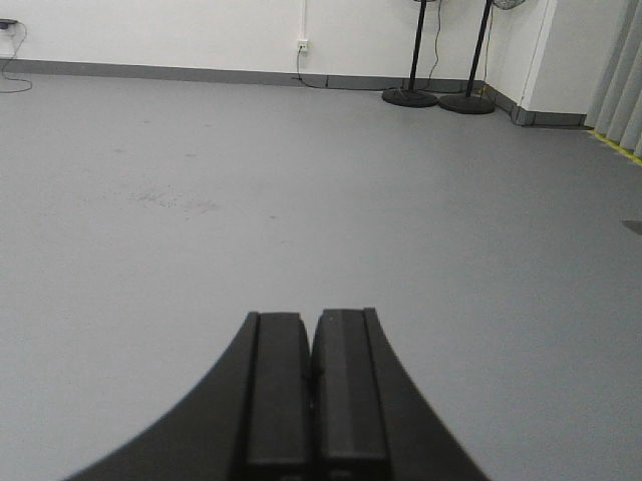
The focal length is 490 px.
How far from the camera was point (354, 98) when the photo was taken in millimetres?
3422

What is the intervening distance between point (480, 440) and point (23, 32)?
3.708 meters

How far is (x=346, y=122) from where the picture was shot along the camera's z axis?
2.980 m

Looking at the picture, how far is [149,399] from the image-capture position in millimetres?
1165

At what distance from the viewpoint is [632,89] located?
265.5 cm

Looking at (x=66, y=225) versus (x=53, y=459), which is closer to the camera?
(x=53, y=459)

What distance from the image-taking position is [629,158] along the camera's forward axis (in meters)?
2.673

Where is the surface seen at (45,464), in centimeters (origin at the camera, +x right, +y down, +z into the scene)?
(-53.2, 50.0, 101.2)

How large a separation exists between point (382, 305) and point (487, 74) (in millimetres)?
2662

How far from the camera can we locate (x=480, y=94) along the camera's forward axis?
11.865 feet

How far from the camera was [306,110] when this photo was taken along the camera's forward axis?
313.9 centimetres

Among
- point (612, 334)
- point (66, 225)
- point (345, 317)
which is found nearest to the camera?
point (345, 317)

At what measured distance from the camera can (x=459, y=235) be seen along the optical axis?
1884 mm

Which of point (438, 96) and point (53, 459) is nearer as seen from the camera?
point (53, 459)

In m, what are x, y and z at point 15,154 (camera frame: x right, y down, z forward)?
(-1.357, -0.299, 2.318)

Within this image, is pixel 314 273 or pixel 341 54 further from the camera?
pixel 341 54

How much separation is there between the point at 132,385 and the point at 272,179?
1.211 metres

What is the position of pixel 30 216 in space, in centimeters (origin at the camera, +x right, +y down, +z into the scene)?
(-102.1, -0.7, 183.8)

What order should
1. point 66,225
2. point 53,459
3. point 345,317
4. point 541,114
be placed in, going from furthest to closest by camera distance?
point 541,114 > point 66,225 > point 53,459 > point 345,317

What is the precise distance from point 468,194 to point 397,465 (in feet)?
7.307

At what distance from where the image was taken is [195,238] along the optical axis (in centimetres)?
176.4

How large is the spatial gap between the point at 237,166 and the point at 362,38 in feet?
5.570

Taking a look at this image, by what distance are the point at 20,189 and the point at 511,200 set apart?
6.742 ft
